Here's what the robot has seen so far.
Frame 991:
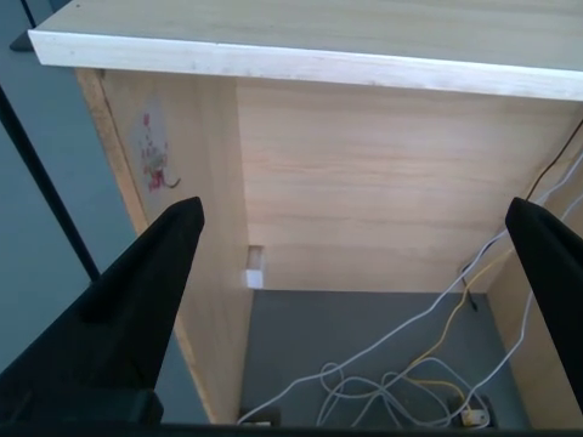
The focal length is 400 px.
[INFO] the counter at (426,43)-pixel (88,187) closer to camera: The counter at (426,43)
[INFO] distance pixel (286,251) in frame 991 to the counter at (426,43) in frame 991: 87.3 cm
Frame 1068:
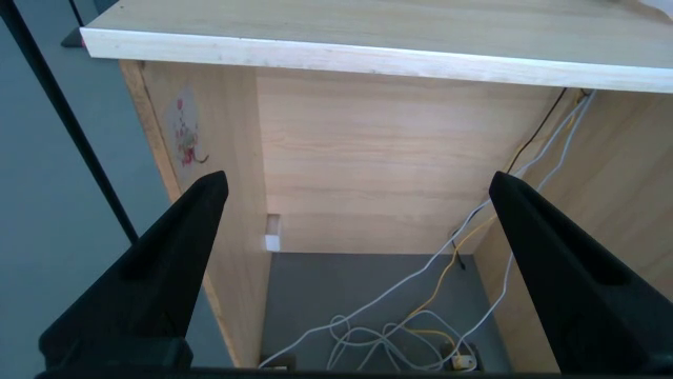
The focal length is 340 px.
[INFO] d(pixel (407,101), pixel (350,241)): 54.3 cm
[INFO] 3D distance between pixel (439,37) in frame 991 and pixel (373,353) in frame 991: 97.7 cm
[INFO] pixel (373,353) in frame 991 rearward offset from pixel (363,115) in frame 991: 29.0 cm
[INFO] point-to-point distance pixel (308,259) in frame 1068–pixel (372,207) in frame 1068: 29.6 cm
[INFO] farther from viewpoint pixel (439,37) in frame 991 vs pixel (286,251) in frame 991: Pixel (286,251) in frame 991
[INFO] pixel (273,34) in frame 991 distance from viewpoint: 23.7 cm
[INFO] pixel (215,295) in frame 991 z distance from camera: 64.3 cm
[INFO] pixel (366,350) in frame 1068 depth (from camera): 103.3 cm
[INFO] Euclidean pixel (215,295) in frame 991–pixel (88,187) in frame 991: 99.1 cm
